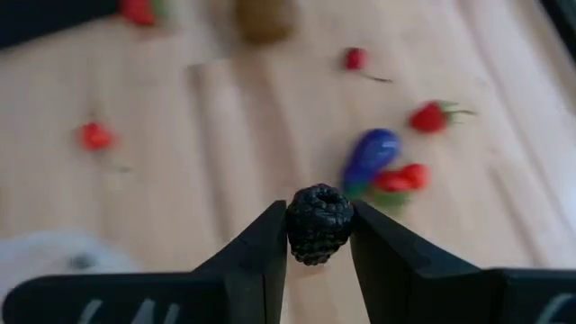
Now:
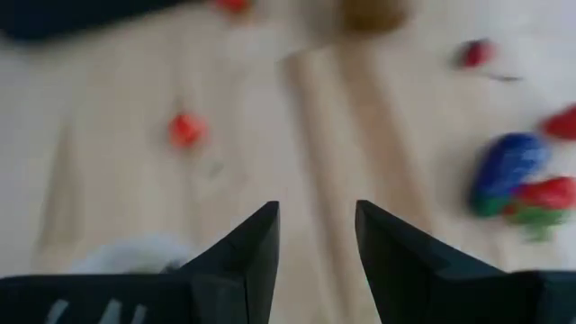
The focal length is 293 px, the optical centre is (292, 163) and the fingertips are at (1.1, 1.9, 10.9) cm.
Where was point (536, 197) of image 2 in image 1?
[388, 182]
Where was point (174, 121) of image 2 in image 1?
[85, 129]
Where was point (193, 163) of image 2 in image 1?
[103, 165]
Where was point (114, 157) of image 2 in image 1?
[31, 162]
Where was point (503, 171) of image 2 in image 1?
[367, 161]
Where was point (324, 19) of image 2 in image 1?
[227, 30]
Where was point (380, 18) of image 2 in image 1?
[270, 30]
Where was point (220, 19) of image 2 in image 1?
[131, 33]
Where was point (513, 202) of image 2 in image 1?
[372, 187]
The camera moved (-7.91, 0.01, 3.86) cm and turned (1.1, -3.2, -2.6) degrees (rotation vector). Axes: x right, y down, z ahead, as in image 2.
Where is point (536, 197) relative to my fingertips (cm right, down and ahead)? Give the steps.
Same point in image 1: (388, 182)
Lens distortion: small
Without the rotation = (388, 182) rotated by (-1.1, 3.2, 2.6) degrees = (406, 193)
Disparity in x = 406 − 536 = -130 px
Pixels from centre = 406 − 292 = 114 px
Depth = (focal length × move right − pixels from centre × move ahead) / disparity = (293 × (-7.91) − 114 × 3.86) / (-130) = (-2317.63 − 440.04) / (-130) = -2757.67 / (-130) = 21.2 cm
Right of the camera ≈ 17.9 cm
Down from the camera ≈ 2.5 cm
Offset = (right, down, depth) − fingertips = (17.9, 2.5, 21.2) − (1.1, 1.9, 10.9) = (16.8, 0.6, 10.3) cm
Between the fingers? no
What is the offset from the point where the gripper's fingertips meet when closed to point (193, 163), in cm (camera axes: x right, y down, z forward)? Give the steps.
Same point in image 1: (103, 165)
Lens distortion: small
Without the rotation = (103, 165) rotated by (-1.1, 3.2, 2.6) degrees = (125, 163)
Disparity in x = 125 − 193 = -68 px
Pixels from centre = 125 − 292 = -167 px
Depth = (focal length × move right − pixels from centre × move ahead) / disparity = (293 × (-7.91) − (-167) × 3.86) / (-68) = (-2317.63 − (-644.62)) / (-68) = -1673.01 / (-68) = 24.6 cm
Right of the camera = (x − centre x) × depth / focal length = (193 − 292) × 24.6 / 293 = -8.3 cm
Down from the camera = (y − centre y) × depth / focal length = (163 − 163) × 24.6 / 293 = 0.0 cm
Offset = (right, down, depth) − fingertips = (-8.3, 0.0, 24.6) − (1.1, 1.9, 10.9) = (-9.4, -1.9, 13.7) cm
Between the fingers? no
